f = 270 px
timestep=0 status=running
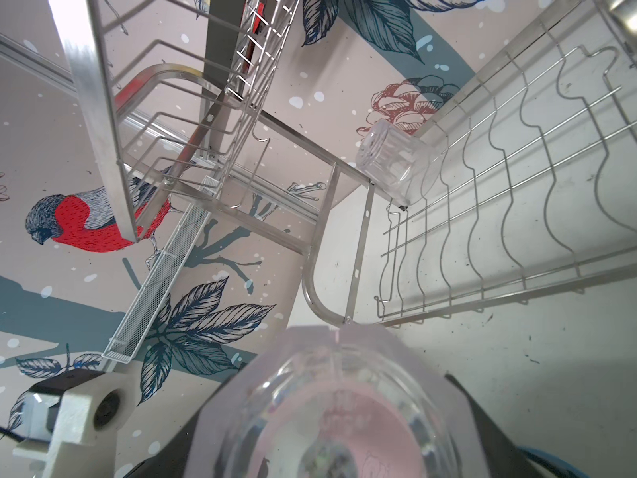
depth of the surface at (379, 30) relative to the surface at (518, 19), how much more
8.5 centimetres
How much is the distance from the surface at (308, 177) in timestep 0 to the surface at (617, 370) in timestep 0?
75.7 centimetres
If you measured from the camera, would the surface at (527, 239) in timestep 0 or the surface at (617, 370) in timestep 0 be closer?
The surface at (617, 370) in timestep 0
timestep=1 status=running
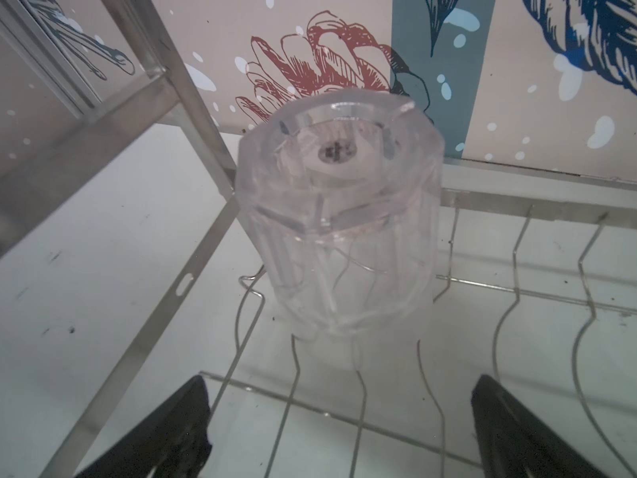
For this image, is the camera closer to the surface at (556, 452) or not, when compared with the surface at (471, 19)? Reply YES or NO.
YES
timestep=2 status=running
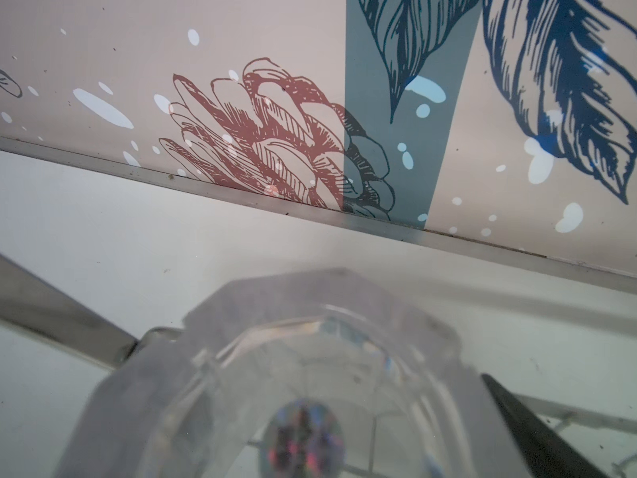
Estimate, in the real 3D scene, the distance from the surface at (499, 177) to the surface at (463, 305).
10.4 centimetres
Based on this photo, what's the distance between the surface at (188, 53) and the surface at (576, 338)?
36.8 centimetres
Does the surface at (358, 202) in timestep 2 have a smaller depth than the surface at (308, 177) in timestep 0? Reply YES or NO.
YES
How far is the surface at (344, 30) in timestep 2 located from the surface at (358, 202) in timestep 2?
14.1 centimetres
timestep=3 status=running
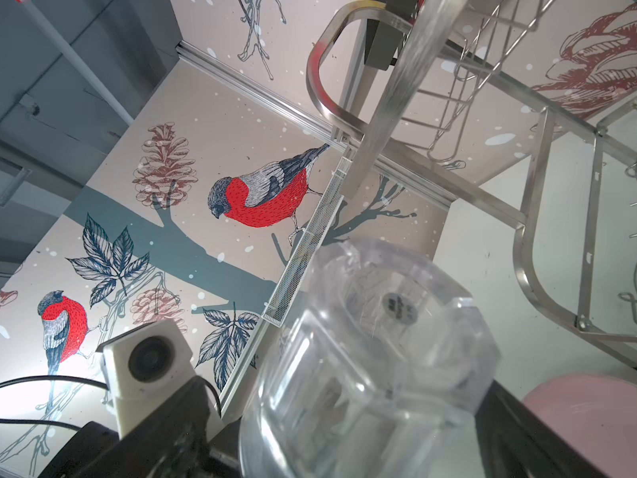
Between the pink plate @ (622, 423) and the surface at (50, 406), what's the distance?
98.5 centimetres
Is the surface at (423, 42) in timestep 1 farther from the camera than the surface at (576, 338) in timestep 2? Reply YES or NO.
YES
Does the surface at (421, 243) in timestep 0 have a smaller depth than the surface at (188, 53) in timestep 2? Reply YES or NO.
NO
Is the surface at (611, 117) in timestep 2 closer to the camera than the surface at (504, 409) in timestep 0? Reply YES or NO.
YES
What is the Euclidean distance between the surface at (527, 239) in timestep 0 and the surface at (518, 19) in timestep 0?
33.0 centimetres
